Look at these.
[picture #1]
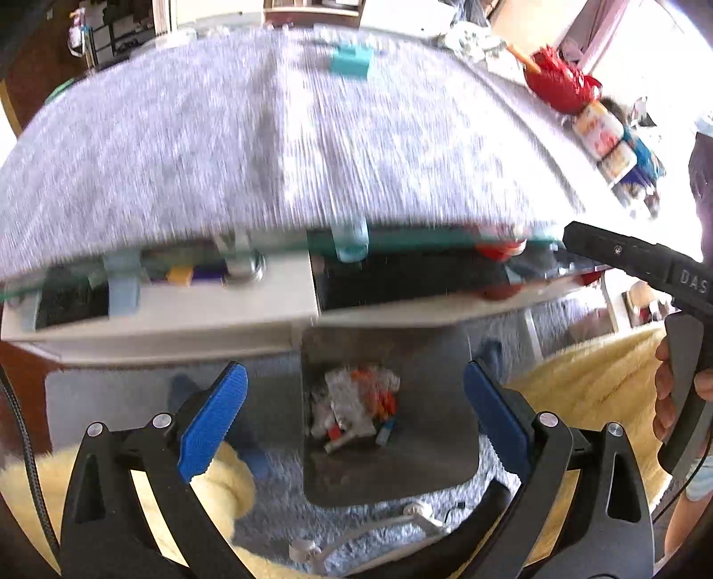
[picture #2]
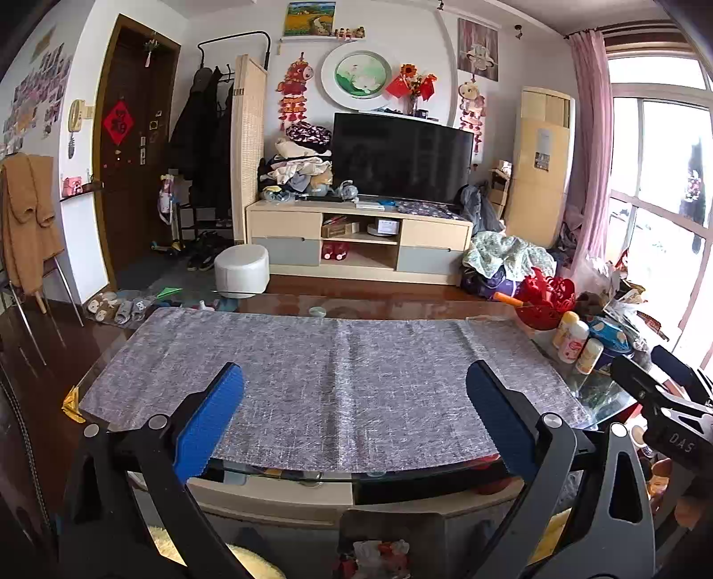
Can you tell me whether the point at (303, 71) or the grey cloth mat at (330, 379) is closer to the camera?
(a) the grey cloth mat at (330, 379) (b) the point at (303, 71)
a
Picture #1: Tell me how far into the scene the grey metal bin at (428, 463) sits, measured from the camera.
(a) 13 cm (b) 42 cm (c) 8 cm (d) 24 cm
d
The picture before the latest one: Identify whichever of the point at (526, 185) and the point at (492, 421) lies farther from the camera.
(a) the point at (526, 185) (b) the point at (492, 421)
a
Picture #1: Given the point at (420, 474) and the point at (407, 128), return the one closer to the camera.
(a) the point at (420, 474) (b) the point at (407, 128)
b
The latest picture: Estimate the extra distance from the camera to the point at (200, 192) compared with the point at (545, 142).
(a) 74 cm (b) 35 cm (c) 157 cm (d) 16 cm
b
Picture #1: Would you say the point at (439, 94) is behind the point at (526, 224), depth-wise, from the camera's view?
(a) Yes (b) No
a
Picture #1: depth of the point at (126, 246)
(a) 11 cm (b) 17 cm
a
